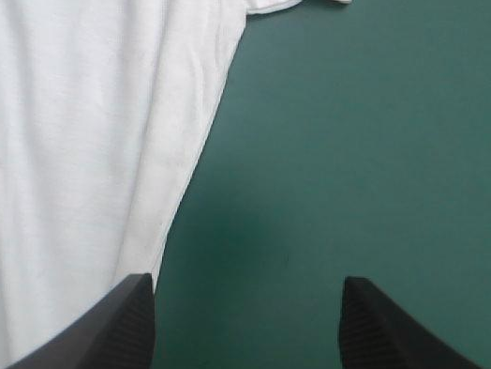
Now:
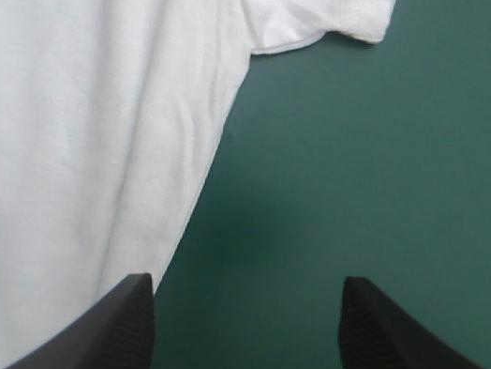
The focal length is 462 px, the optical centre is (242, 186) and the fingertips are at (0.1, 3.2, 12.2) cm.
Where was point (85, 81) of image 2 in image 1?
[114, 41]
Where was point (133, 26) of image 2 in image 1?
out of view
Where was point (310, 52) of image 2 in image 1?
[294, 12]
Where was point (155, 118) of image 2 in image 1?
[172, 66]
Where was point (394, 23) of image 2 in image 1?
out of view
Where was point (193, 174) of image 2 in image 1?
[203, 112]
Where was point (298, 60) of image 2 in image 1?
[284, 20]
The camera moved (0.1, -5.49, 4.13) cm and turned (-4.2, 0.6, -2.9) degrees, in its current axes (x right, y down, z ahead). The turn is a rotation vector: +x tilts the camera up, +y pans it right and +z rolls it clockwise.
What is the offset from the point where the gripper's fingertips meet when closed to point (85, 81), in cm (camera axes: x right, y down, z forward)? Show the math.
In image 1: (114, 41)
Lens distortion: small
Corrected for the turn = (114, 41) rotated by (4.2, -0.6, 2.9) degrees = (114, -4)
Parallax in y = -4 - 81 = -85 px
Pixels from centre = -4 - 186 = -190 px
Depth = (focal length · move down - pixels from centre · move ahead) / parallax = (462 · (-5.49) - (-190) · 4.13) / (-85) = (-2536.38 - (-784.7)) / (-85) = -1751.68 / (-85) = 20.6 cm
Right of the camera = (x - centre x) · depth / focal length = (85 - 242) · 20.6 / 462 = -7.0 cm
Down from the camera = (y - centre y) · depth / focal length = (81 - 186) · 20.6 / 462 = -4.7 cm
Offset = (right, down, depth) - fingertips = (-7.0, -4.7, 20.6) - (0.1, 3.2, 12.2) = (-7.1, -7.9, 8.4) cm
Would the fingertips close on that exact spot? no
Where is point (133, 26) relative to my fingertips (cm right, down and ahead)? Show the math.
In image 1: out of view, so can't triangulate
Depth by eye ≈ 20.3 cm
Right of the camera = (x - centre x) · depth / focal length = (133 - 242) · 20.3 / 462 = -4.8 cm
Down from the camera = (y - centre y) · depth / focal length = (26 - 186) · 20.3 / 462 = -7.0 cm
Offset = (right, down, depth) - fingertips = (-4.8, -7.0, 20.3) - (0.1, 3.2, 12.2) = (-4.9, -10.2, 8.1) cm
Would the fingertips close on that exact spot? no
